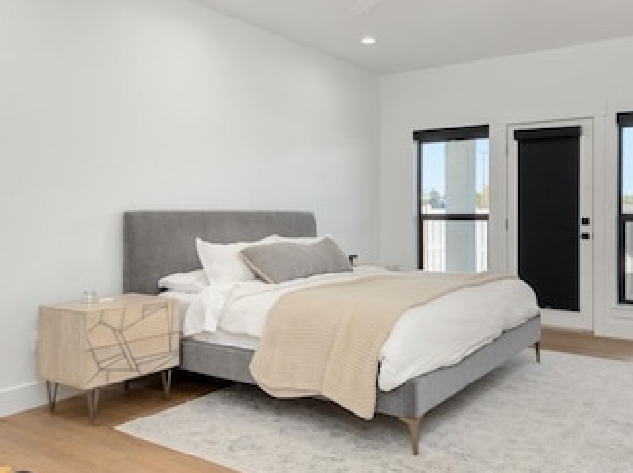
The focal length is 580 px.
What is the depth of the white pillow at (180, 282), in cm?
398.0
